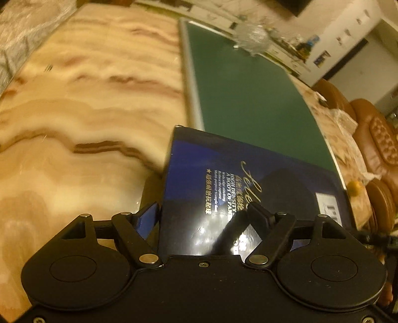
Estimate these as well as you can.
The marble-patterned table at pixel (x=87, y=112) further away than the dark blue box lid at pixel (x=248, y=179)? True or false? true
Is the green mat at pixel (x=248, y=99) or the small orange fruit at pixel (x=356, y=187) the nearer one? the green mat
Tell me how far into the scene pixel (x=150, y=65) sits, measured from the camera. 33.9 centimeters
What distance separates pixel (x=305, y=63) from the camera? 218.1 centimeters
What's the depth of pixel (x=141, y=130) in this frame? 25.7 centimeters
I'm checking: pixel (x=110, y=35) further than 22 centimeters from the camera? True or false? true
